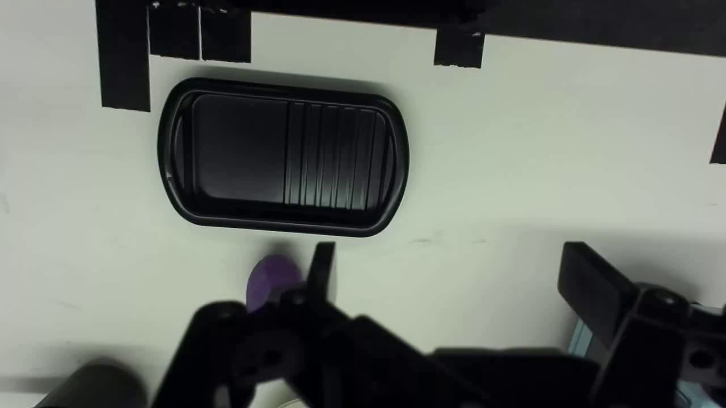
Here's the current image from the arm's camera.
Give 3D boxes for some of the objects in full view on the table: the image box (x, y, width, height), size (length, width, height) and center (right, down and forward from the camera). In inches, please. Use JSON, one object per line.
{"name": "black rectangular tray", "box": [158, 78, 250, 158], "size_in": [9.9, 6.0, 1.0], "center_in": [-3.2, -1.8, 17.6]}

